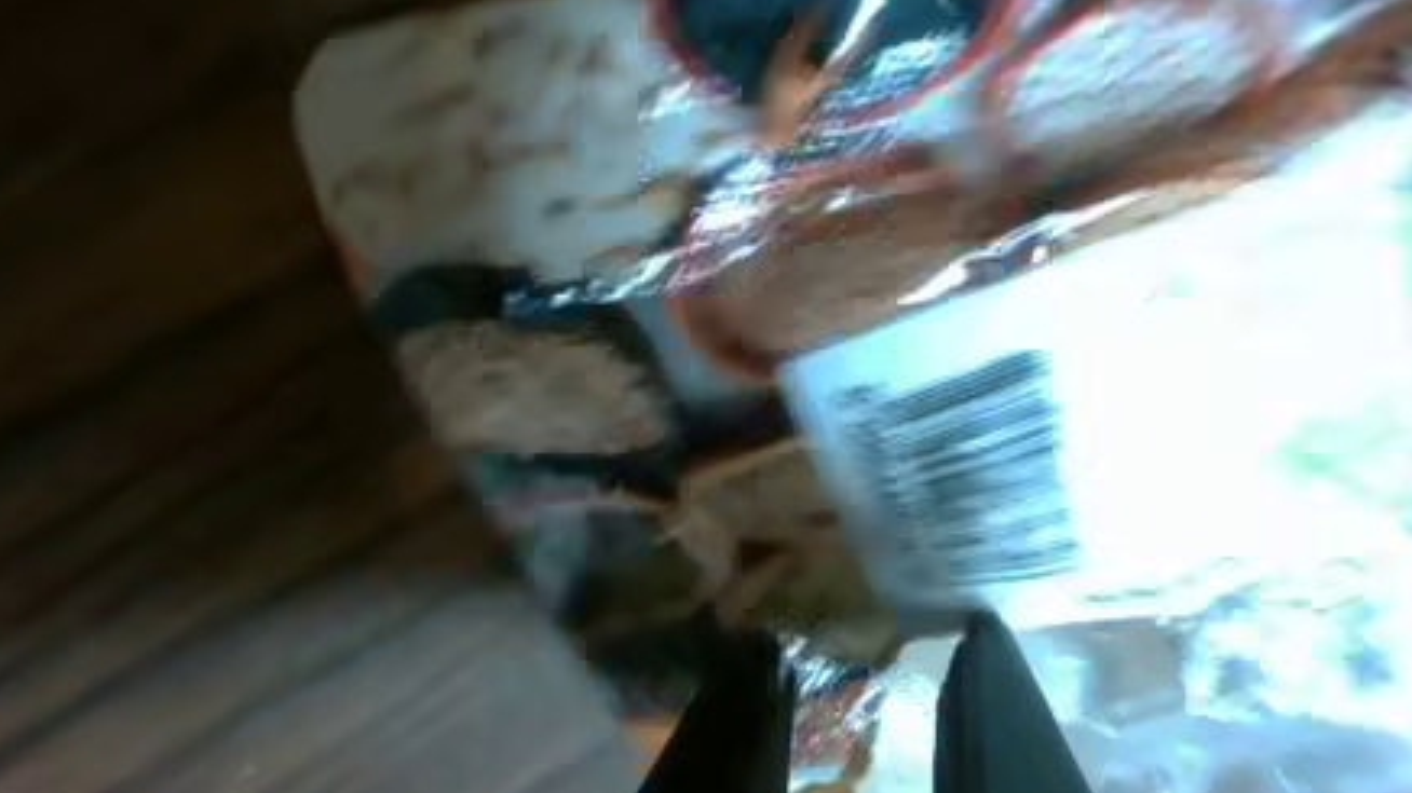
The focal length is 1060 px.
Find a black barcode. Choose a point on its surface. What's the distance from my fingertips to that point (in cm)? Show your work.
Where the fingertips would meet: at (786, 686), depth ≈ 9.5 cm
Black barcode: at (956, 441), depth ≈ 8.1 cm
Forward = object depth - fingertip depth = 8.1 - 9.5 = -1.4 cm
Right of the fingertips ≈ 1.3 cm
Down from the fingertips ≈ -2.4 cm
Total distance = sqrt(forward^2 + right^2 + down^2) = sqrt((-1.4)^2 + 1.3^2 + (-2.4)^2) = 3.1 cm
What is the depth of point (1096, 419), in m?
0.084
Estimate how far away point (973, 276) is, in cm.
7.6
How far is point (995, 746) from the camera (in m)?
0.067
